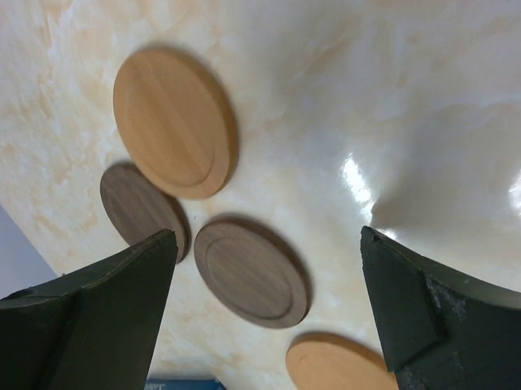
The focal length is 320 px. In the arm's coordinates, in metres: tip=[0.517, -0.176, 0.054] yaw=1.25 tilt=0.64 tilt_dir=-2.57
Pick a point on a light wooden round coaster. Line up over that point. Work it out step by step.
Light wooden round coaster: at (172, 110)
Where the gripper would land: (294, 208)
Offset right in the image ≈ -0.070 m
Offset up in the image ≈ 0.047 m
Image right, in the arm's axes = (cos(yaw), sin(yaw)) = (cos(1.25), sin(1.25)) = (0.315, 0.949)
Image up, in the arm's axes = (-sin(yaw), cos(yaw)) = (-0.949, 0.315)
Move = offset right · image right + offset up · image up = -0.070 · (0.315, 0.949) + 0.047 · (-0.949, 0.315) = (-0.067, -0.052) m
Target = tip + move = (0.517, -0.176) + (-0.067, -0.052) = (0.450, -0.228) m
Length of the move = √((-0.067)² + (-0.052)²) = 0.085 m
Lined up before the move (within 0.02 m)? 0.085 ≥ 0.02, so no
